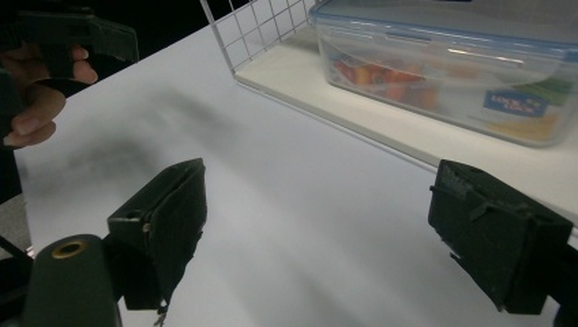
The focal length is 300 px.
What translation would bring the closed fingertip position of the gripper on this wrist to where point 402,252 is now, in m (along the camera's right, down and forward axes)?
(0.057, 0.045, 0.059)

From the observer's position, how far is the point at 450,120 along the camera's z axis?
209mm

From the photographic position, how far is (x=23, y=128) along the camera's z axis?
21.2 centimetres

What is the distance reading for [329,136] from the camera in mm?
254

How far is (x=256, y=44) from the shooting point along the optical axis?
0.41m

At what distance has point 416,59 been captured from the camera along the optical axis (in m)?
0.19

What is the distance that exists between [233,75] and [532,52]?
27.7 centimetres

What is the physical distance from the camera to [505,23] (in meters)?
0.16

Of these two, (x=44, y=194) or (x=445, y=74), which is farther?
(x=44, y=194)

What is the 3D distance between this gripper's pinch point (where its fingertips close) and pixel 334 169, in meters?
0.12

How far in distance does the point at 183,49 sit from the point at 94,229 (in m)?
0.33

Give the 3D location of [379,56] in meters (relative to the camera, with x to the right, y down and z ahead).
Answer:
(0.064, -0.075, 0.209)

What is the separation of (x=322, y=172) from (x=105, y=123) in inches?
11.33

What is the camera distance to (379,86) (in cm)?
23.4

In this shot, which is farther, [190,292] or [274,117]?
[274,117]

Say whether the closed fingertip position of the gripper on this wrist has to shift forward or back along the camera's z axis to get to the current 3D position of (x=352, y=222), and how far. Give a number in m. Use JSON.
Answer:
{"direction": "forward", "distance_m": 0.080}

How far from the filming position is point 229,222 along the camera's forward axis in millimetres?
214

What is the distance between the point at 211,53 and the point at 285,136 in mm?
241

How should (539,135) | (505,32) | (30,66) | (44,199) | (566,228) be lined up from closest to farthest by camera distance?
(566,228), (505,32), (539,135), (30,66), (44,199)

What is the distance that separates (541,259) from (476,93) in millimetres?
147

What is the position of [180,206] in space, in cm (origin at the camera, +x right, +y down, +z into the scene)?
(-2.7, 1.1, 7.4)

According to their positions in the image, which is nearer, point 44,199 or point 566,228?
point 566,228

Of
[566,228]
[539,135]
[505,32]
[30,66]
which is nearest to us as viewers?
[566,228]

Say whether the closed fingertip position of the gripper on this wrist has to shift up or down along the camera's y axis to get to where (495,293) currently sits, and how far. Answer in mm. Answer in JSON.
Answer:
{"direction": "down", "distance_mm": 25}

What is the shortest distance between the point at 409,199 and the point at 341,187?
1.82 inches

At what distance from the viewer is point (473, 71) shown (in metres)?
0.17

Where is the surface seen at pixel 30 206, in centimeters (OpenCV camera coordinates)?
(-24.5, 4.1, 28.0)
